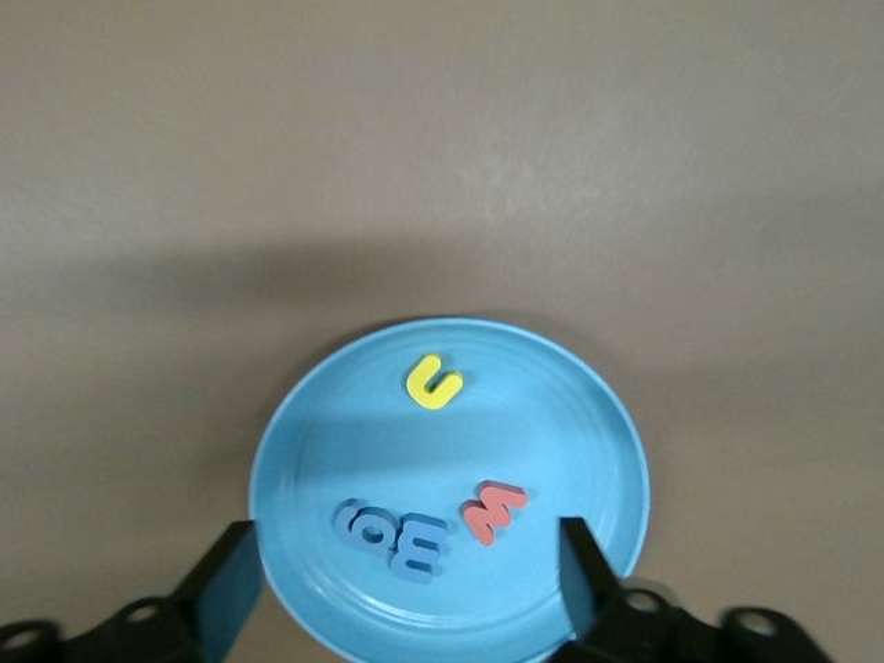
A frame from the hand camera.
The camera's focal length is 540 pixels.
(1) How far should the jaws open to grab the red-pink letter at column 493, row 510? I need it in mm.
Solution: About 32 mm across.
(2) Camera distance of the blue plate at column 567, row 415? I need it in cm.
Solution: It's 26.7 cm away.
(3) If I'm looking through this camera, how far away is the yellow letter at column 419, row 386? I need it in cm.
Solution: It's 26.0 cm away.
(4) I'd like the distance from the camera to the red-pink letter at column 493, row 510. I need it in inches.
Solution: Somewhere near 10.9 in.
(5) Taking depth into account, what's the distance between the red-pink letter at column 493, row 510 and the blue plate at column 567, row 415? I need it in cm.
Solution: I'd say 6.3 cm.
